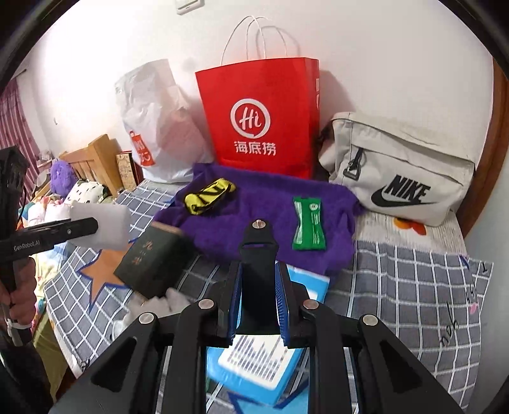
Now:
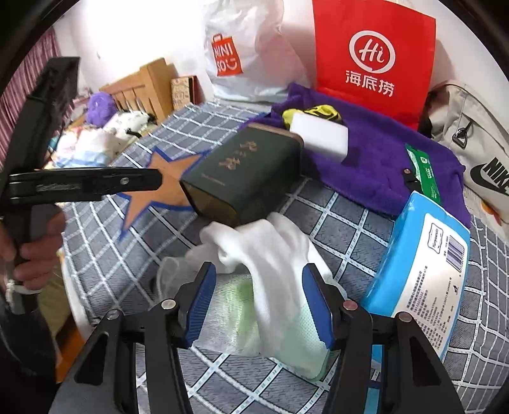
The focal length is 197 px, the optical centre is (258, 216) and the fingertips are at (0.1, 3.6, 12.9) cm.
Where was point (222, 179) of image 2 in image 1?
[132, 272]
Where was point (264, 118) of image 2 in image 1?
[169, 208]
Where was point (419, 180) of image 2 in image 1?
[300, 231]
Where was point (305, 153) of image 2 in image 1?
[190, 239]
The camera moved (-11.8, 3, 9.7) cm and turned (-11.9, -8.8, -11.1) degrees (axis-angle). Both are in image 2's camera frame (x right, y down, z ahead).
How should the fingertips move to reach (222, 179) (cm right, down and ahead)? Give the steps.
In image 1: (132, 272)
Lens distortion: too large to triangulate
Depth by eye ≈ 17.0 cm
Right of the camera = (x - centre x) · depth / focal length = (222 - 258) · 17.0 / 197 = -3.1 cm
Down from the camera = (y - centre y) · depth / focal length = (179 - 216) · 17.0 / 197 = -3.2 cm
Offset = (right, down, depth) - fingertips = (-3.1, -3.2, 17.0) - (0.1, 3.6, 12.9) = (-3.2, -6.8, 4.1) cm
Between the fingers? no
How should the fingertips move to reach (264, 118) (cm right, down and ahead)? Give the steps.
In image 1: (169, 208)
Lens distortion: too large to triangulate
Depth by eye ≈ 27.9 cm
Right of the camera ≈ 0.9 cm
Down from the camera ≈ -15.2 cm
Offset = (right, down, depth) - fingertips = (0.9, -15.2, 27.9) - (0.1, 3.6, 12.9) = (0.8, -18.8, 15.0) cm
Between the fingers? no
